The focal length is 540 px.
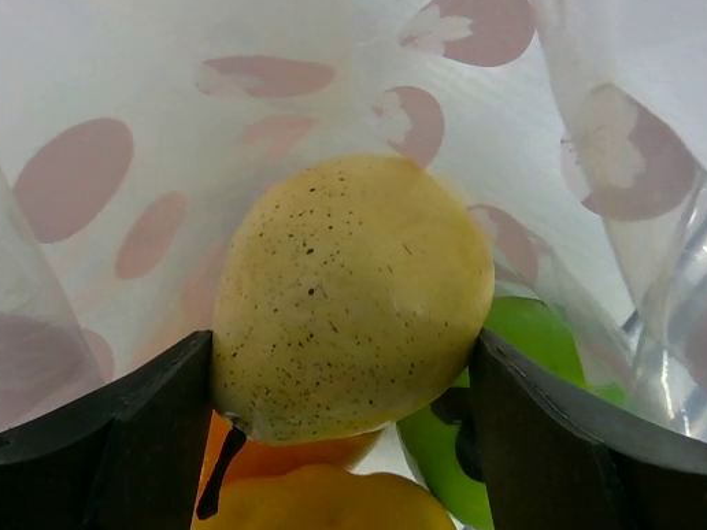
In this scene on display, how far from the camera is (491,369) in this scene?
0.412 ft

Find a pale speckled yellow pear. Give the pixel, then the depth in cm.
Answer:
(351, 292), 11.8 cm

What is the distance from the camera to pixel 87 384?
9.05 inches

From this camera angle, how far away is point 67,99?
0.695 feet

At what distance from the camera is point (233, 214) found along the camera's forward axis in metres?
0.221

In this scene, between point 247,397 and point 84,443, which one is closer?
point 84,443

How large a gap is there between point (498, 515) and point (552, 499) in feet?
0.119

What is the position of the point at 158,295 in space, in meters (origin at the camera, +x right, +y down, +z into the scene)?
(-0.084, 0.013, 0.226)

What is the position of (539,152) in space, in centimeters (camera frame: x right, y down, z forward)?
(7.5, -4.5, 21.9)

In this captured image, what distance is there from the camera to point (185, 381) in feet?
0.389

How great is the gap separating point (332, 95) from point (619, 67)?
11.4cm

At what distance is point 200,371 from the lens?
0.427 ft

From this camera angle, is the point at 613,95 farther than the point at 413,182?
Yes

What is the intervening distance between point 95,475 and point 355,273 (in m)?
0.064

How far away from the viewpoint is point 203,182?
219mm

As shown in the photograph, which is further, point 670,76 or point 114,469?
point 670,76

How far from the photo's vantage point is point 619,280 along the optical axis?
229 millimetres

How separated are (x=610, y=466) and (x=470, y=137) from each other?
6.59 inches
